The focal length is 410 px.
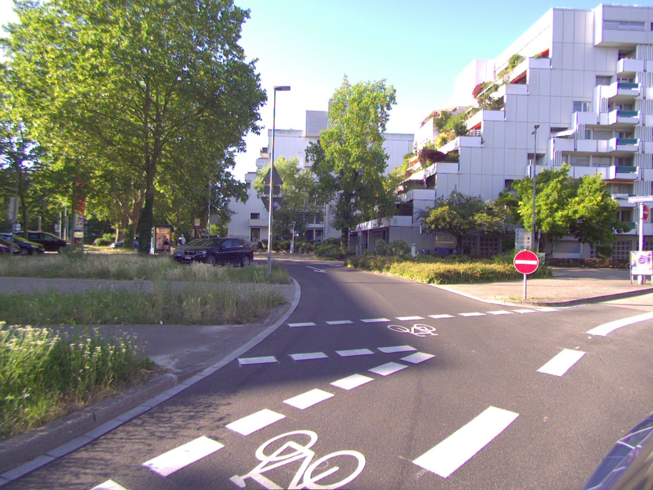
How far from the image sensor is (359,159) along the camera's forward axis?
36.0 meters

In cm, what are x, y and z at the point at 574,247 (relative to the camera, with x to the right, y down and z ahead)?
(2744, 25, 4661)

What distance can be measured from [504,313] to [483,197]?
37.4 meters

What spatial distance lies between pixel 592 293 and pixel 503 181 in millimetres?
34528

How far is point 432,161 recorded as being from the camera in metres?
44.1

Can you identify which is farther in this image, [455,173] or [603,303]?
[455,173]

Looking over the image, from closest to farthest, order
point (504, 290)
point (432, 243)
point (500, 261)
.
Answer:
point (504, 290) < point (500, 261) < point (432, 243)

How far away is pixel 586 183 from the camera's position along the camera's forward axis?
34.1m

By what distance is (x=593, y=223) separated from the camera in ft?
117

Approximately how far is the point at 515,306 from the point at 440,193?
34702mm

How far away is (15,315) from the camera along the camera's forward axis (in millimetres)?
6363

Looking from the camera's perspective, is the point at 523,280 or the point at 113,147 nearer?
the point at 523,280

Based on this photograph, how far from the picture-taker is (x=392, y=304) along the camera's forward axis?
9.64m

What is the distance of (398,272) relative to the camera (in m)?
18.3

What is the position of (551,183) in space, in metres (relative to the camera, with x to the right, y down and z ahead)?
(18.89, -4.94, 35.05)

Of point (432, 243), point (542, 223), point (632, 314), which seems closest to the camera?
point (632, 314)

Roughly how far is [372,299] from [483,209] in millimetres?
28715

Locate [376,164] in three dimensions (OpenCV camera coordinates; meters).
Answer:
(4.58, -7.08, 37.42)

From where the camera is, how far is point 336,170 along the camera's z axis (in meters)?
36.6

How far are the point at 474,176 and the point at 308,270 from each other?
2934cm

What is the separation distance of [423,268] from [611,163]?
38.3 meters

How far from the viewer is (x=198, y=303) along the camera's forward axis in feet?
23.7

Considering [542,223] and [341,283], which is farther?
[542,223]
